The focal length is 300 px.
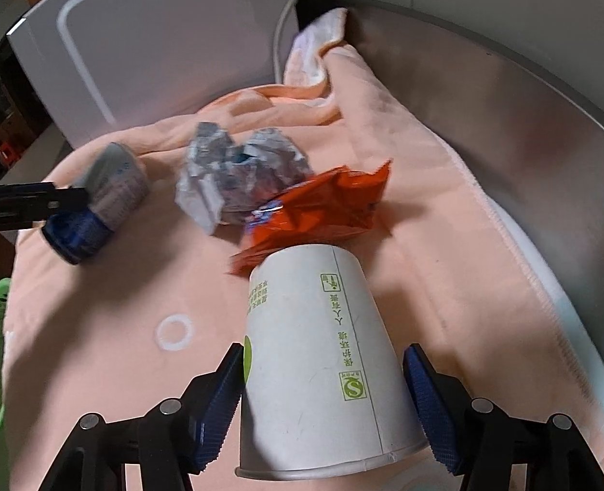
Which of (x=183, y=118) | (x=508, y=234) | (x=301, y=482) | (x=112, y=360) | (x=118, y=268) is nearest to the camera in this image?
(x=301, y=482)

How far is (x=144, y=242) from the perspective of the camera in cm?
22.4

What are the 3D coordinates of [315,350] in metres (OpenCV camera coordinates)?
(0.004, 0.032, 0.087)

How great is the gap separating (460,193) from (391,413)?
15.0 cm

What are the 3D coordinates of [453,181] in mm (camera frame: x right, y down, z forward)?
(101, -45, 178)

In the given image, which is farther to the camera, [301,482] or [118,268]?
[118,268]

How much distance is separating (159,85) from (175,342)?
260 mm

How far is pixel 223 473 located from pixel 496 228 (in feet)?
0.698

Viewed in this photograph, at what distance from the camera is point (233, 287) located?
0.186m

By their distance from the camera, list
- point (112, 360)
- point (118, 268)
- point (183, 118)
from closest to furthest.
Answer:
1. point (112, 360)
2. point (118, 268)
3. point (183, 118)

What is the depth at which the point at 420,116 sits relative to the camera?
0.224 meters

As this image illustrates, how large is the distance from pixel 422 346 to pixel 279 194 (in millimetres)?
122

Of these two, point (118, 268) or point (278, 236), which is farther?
point (118, 268)

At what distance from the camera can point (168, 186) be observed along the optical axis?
258 millimetres

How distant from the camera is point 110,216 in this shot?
222mm

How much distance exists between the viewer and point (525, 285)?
0.427ft

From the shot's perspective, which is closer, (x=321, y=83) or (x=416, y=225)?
(x=416, y=225)

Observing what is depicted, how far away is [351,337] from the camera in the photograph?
9.1 centimetres

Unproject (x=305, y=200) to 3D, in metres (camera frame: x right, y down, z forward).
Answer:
(0.002, -0.021, 0.142)

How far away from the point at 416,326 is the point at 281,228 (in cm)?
9.1

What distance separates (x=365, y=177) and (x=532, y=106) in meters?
0.109

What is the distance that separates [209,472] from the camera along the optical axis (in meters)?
0.123

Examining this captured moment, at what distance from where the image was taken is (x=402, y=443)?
0.225 feet
